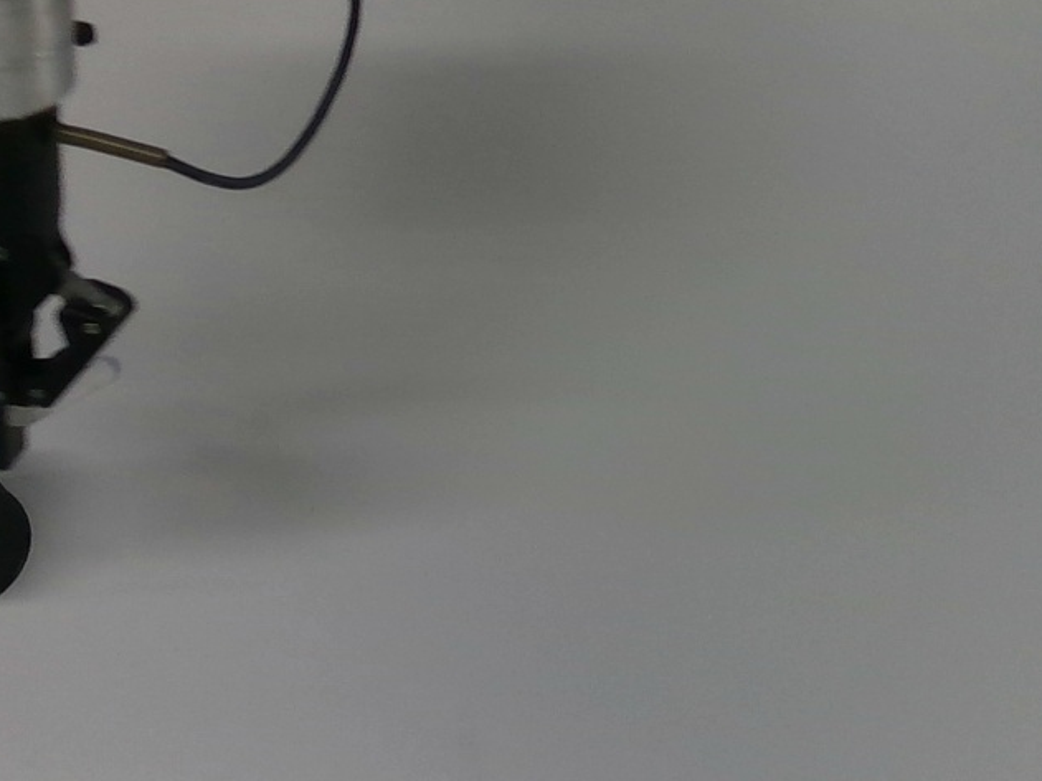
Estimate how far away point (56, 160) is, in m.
0.578
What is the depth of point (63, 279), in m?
0.599
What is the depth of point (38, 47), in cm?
52.9
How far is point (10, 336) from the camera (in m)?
0.623
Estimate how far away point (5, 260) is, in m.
0.589
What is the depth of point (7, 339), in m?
0.621
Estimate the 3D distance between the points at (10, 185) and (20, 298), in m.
0.058
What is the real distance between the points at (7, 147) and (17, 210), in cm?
2.7
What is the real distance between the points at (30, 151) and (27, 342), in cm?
10.5
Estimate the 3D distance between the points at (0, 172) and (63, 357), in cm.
8.9
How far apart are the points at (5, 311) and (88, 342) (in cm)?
3.7
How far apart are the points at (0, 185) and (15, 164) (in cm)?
1.0
